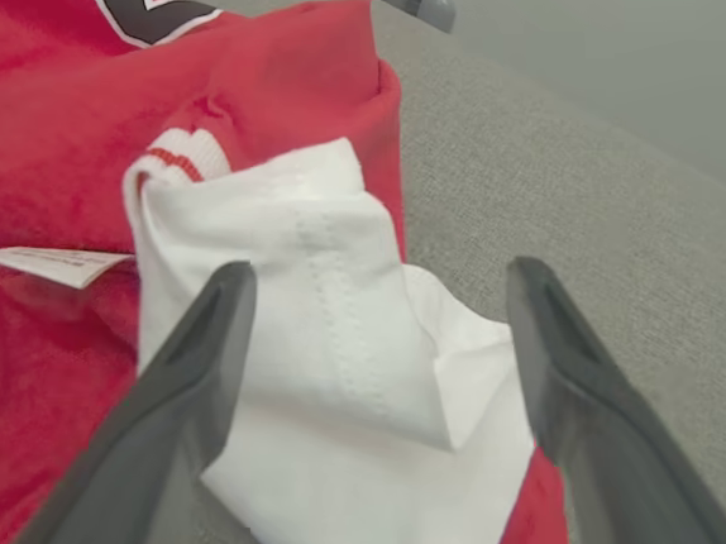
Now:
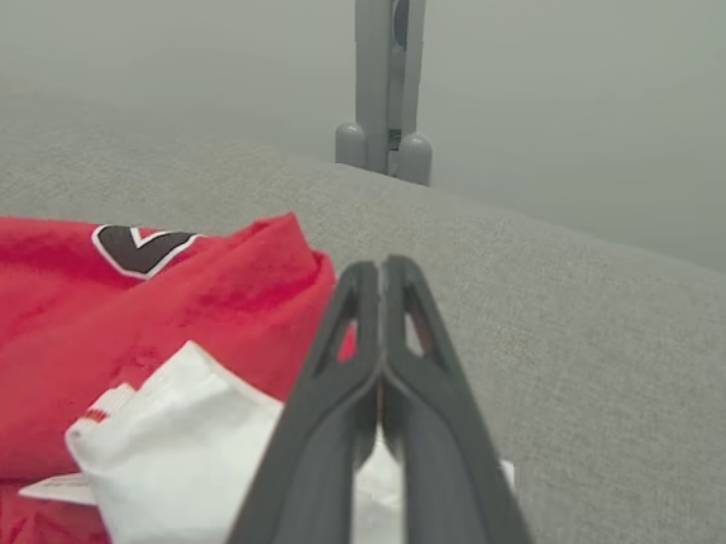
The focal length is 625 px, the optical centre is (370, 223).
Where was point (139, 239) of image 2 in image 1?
[150, 0]
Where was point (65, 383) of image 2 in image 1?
[47, 144]
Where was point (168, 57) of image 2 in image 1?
out of view
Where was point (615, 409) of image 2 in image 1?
[644, 305]
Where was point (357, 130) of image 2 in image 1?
out of view
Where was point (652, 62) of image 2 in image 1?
out of view
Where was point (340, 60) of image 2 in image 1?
out of view
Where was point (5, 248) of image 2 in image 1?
out of view
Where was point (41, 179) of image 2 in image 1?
out of view
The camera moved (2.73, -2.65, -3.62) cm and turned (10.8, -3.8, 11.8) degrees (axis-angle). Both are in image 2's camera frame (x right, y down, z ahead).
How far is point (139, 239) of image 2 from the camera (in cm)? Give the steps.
Match in image 1: (150, 0)
Lens distortion: small
With the camera's turn undone = (150, 0) rotated by (-10.8, 3.8, -11.8) degrees = (177, 170)
Shift in y = 170 - 239 = -69 px
Pixels from centre = 170 - 223 = -53 px
Depth = (focal length * move down - pixels from centre * move ahead) / shift = (625 * (-2.65) - (-53) * (-3.62)) / (-69) = (-1656.25 - 191.86) / (-69) = -1848.11 / (-69) = 26.8 cm
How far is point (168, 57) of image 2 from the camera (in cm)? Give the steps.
Match in image 1: out of view, so can't triangulate
Depth by eye: about 79.8 cm
